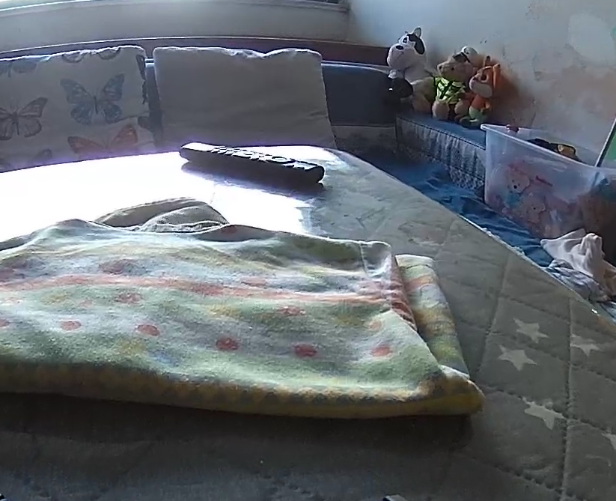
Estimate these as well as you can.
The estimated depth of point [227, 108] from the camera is 184.2 cm.
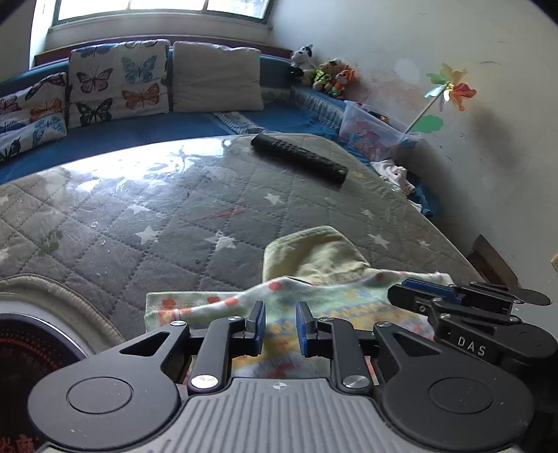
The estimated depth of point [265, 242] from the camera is 26.0 cm.
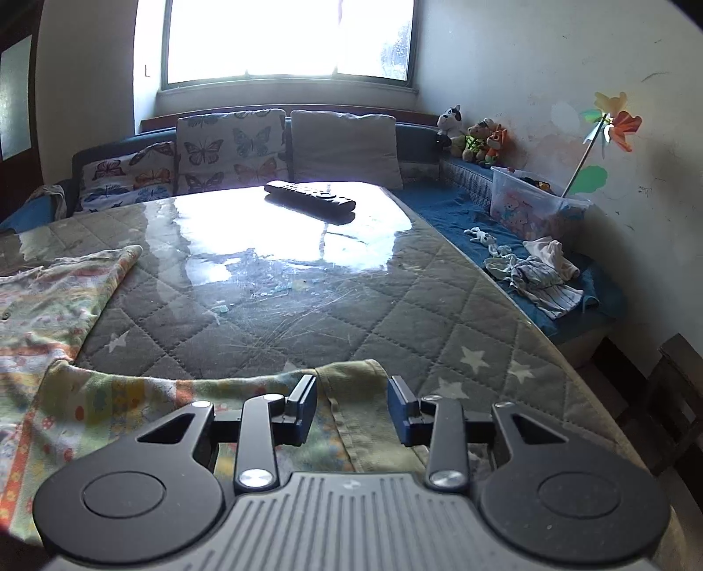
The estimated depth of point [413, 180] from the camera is 183.4 cm.
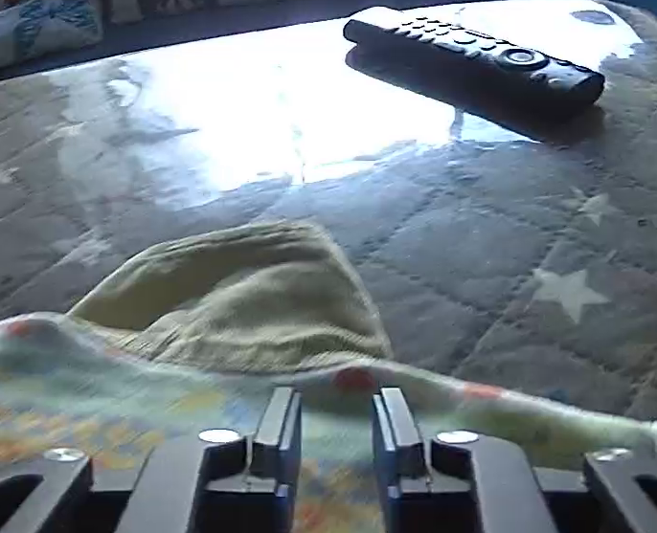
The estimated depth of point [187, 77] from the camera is 41.9 cm.
